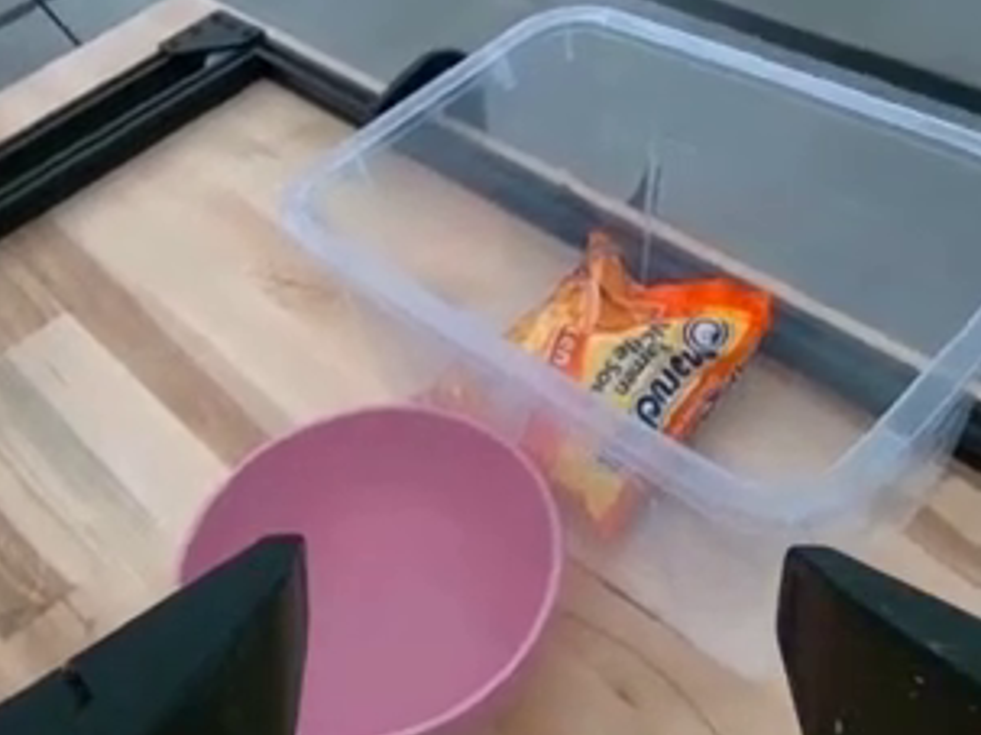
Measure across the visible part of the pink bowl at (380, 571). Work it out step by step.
Actual size ≈ 13.4 cm
Opposite edges: (294, 432), (483, 698)
Size in the image = √((483 - 294)² + (698 - 432)²) = 326 px
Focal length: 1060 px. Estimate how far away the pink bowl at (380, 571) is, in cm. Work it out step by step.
Distance from the camera = focal length × actual size / size in the image = 1060 × 13.4 / 326 = 43.6 cm
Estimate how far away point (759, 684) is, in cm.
41.4
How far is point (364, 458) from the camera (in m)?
0.45
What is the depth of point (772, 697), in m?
0.41
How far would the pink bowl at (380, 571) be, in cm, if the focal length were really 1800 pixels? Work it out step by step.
Distance from the camera = focal length × actual size / size in the image = 1800 × 13.4 / 326 = 74.0 cm
